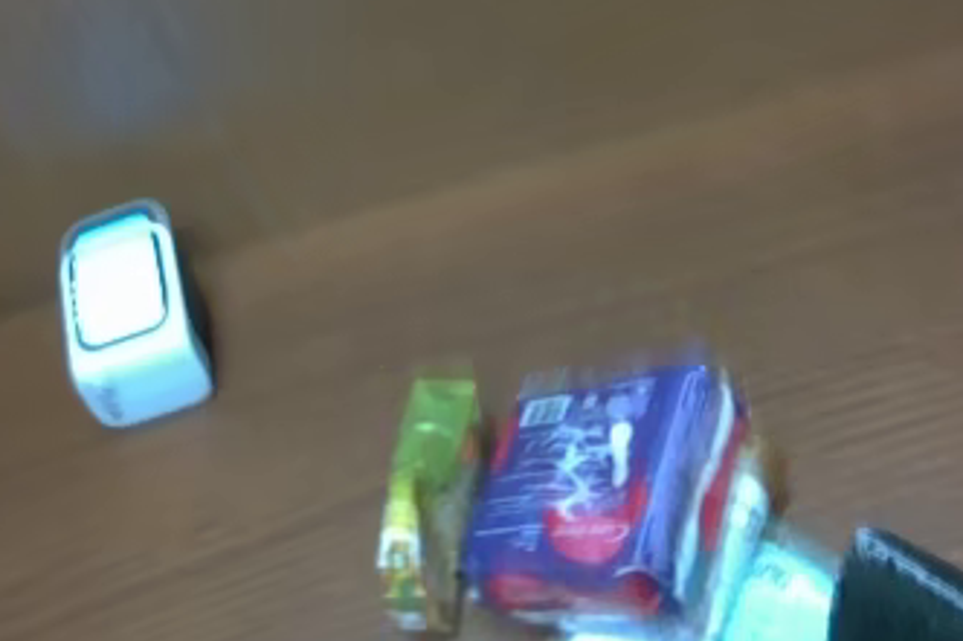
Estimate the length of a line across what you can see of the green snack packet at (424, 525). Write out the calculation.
Real size ≈ 14.1 cm
Edges: (410, 630), (446, 375)
Size in pixels = √((446 − 410)² + (630 − 375)²) = 258 px
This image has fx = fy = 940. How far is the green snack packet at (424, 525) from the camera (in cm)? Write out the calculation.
Depth = focal length × real size ÷ size in pixels = 940 × 14.1 ÷ 258 = 51.4 cm
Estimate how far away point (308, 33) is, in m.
0.665
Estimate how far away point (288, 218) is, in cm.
78.3
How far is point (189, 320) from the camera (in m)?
0.669
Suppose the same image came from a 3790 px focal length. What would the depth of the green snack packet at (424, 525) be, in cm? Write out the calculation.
Depth = focal length × real size ÷ size in pixels = 3790 × 14.1 ÷ 258 = 207.1 cm
